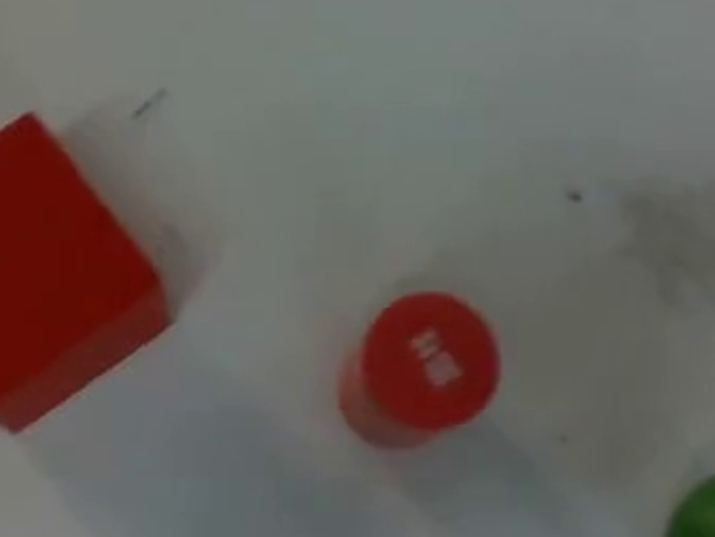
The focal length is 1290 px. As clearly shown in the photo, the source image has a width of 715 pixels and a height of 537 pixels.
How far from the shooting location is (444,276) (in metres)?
0.331

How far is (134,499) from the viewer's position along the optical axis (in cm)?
30.7

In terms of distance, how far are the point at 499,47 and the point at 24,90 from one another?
12.4cm

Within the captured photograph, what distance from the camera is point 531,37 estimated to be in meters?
0.350

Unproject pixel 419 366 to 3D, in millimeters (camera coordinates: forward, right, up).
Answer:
(264, 13, -20)

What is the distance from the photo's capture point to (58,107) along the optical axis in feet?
1.077

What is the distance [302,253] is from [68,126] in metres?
0.068

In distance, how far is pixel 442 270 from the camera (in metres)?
0.331

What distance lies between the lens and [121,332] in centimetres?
28.6

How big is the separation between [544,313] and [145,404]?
103 millimetres

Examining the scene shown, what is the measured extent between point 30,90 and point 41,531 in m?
0.112

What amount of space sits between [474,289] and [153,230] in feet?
0.271

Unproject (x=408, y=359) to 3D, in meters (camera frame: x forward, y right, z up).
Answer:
(0.264, 0.010, -0.019)

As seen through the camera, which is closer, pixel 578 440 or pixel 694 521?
pixel 694 521

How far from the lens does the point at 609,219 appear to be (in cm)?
34.0

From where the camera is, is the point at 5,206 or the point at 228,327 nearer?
the point at 5,206

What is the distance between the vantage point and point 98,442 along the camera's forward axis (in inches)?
12.16

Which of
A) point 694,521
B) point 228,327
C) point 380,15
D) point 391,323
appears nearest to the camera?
point 391,323

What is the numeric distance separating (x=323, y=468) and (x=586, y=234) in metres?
0.091

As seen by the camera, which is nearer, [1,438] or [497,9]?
[1,438]

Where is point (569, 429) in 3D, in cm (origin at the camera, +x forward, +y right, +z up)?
(32.5, 5.3, -4.0)

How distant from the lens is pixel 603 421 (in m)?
0.327

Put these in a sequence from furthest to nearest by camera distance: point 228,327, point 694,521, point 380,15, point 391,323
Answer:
point 380,15
point 228,327
point 694,521
point 391,323
